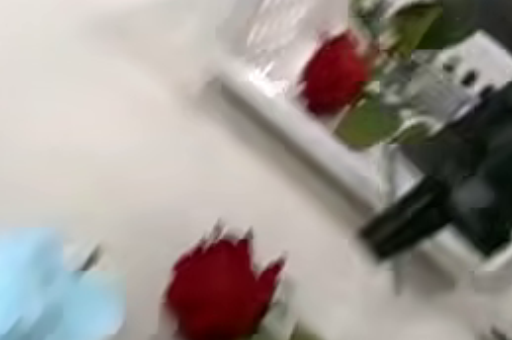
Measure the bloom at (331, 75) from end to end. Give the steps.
True span ≈ 6.6 cm
Endpoints: (301, 90), (364, 61)
Span in pixels = √((364 − 301)² + (90 − 61)²) = 69 px
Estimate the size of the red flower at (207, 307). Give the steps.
True span ≈ 7.1 cm
Endpoints: (184, 338), (250, 252)
Span in pixels = √((250 − 184)² + (338 − 252)²) = 108 px
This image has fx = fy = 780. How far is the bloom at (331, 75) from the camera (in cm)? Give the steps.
Depth = focal length × true span ÷ span in pixels = 780 × 6.6 ÷ 69 = 74.6 cm
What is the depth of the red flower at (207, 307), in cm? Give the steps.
Depth = focal length × true span ÷ span in pixels = 780 × 7.1 ÷ 108 = 51.3 cm
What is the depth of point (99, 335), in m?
0.357
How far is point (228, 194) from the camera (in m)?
0.644
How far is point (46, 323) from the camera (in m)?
0.340
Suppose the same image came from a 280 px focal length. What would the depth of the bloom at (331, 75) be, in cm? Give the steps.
Depth = focal length × true span ÷ span in pixels = 280 × 6.6 ÷ 69 = 26.8 cm
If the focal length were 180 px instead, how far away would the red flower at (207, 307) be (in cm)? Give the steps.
Depth = focal length × true span ÷ span in pixels = 180 × 7.1 ÷ 108 = 11.8 cm
